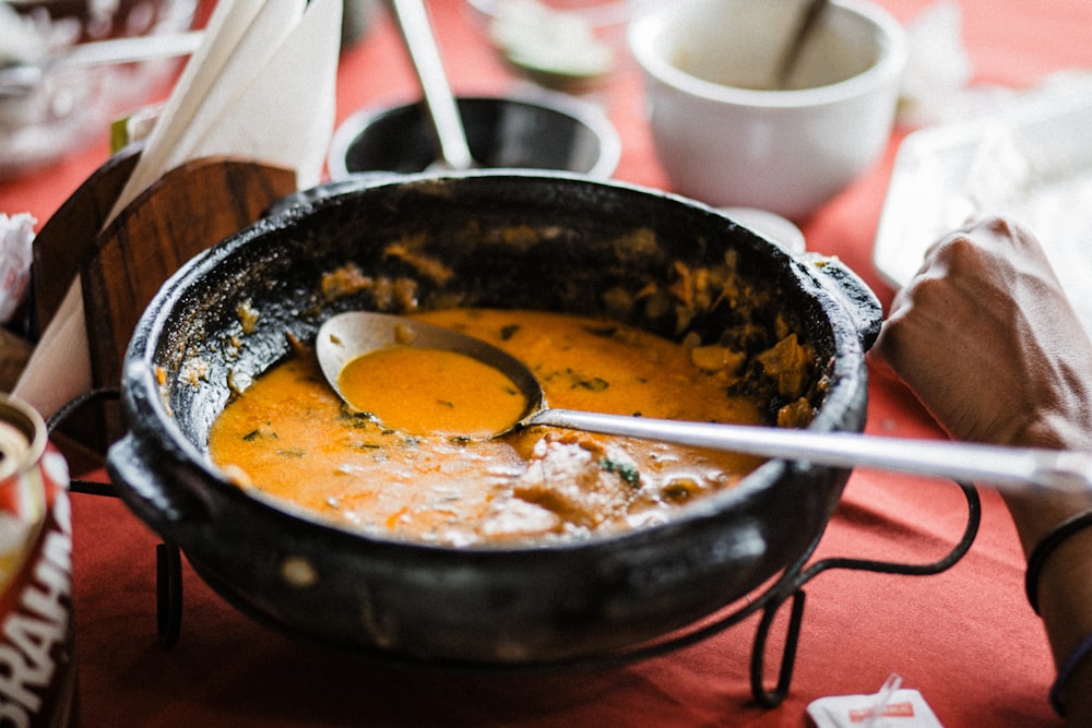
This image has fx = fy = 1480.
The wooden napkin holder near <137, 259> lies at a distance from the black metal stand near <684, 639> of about 296 mm.
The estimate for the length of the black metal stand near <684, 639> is 318 mm.
